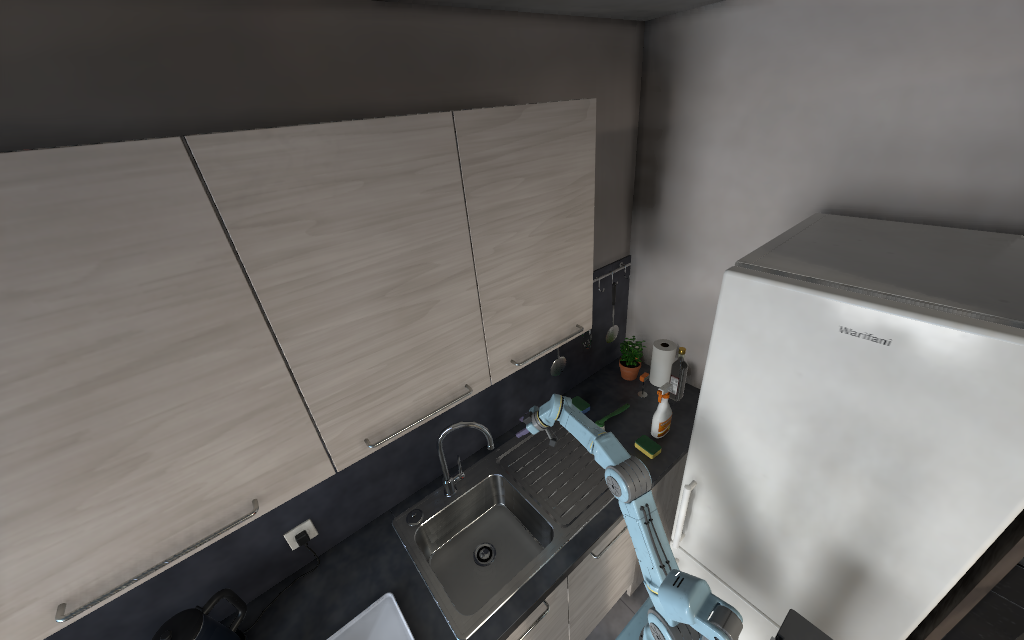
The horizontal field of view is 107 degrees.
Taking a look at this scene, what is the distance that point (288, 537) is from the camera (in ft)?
4.078

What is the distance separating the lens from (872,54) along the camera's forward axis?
1.077 meters

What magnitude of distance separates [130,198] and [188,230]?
7.2 cm

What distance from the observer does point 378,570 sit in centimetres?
129.6

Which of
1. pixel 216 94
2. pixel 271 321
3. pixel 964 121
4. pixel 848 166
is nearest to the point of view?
pixel 271 321

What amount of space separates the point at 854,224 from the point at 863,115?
323 mm

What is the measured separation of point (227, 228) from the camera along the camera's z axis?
613 millimetres

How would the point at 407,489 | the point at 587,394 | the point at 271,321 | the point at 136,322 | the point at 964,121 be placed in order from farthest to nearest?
the point at 587,394 → the point at 407,489 → the point at 964,121 → the point at 271,321 → the point at 136,322

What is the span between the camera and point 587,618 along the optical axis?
160.8cm

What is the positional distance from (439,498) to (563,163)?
1314mm

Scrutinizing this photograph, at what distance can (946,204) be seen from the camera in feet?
3.517

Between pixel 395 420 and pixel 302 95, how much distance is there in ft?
2.673

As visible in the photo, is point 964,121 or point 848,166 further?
point 848,166

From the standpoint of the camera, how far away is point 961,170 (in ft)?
3.376

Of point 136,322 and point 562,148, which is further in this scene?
point 562,148

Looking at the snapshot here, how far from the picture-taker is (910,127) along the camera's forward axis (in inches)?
42.18

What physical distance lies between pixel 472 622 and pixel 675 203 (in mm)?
1751

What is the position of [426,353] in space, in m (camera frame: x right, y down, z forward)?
(-0.213, 0.084, 0.943)

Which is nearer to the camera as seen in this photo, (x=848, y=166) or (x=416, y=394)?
(x=416, y=394)

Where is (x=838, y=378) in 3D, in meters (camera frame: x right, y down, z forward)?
(0.732, 0.131, 0.848)

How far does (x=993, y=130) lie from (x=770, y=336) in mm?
793

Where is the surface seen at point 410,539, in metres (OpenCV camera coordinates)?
(-0.370, 0.801, 1.379)

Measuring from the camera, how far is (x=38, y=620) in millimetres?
627
